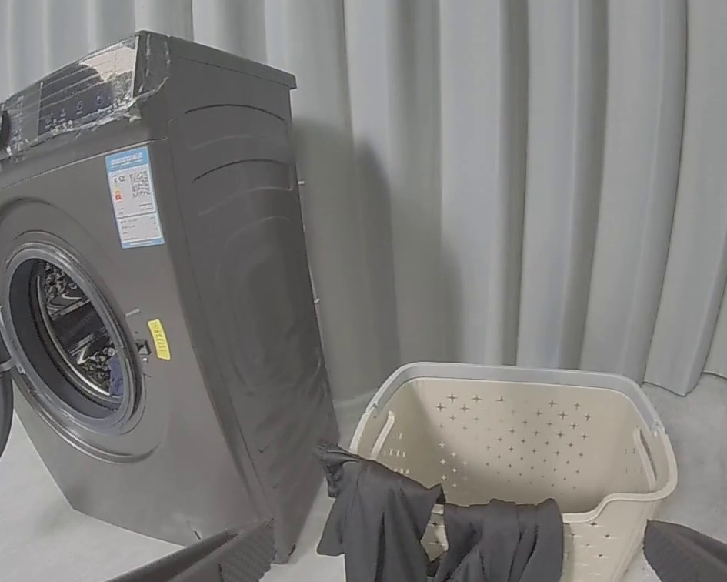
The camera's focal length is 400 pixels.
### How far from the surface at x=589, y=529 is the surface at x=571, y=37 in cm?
92.5

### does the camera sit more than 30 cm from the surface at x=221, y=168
yes

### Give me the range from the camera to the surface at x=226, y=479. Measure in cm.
58.7

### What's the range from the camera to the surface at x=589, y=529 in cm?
34.6

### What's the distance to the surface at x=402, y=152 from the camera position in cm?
89.2

